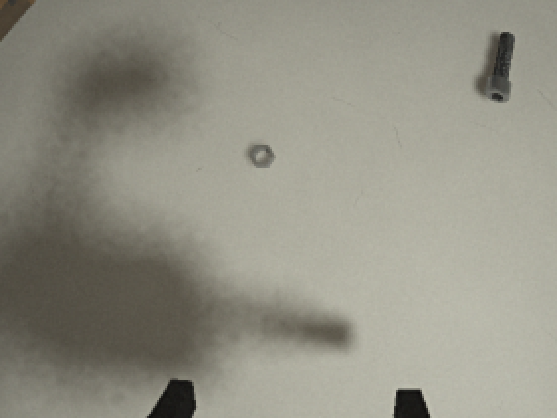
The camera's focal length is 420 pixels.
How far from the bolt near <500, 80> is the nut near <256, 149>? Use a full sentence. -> Taking depth into account, the nut near <256, 149> and the bolt near <500, 80> are 113 mm apart.
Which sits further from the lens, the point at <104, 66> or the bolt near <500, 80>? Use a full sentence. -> Comparing the bolt near <500, 80> with the point at <104, 66>, the object at greater depth is the point at <104, 66>.
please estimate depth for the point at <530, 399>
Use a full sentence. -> The point at <530, 399> appears at a camera distance of 151 mm.
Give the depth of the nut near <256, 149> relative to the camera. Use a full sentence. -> Relative to the camera, the nut near <256, 149> sits at a depth of 183 mm.
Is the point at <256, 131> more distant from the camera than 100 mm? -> yes
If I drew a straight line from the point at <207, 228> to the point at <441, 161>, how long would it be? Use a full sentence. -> The point at <207, 228> and the point at <441, 161> are 107 mm apart.
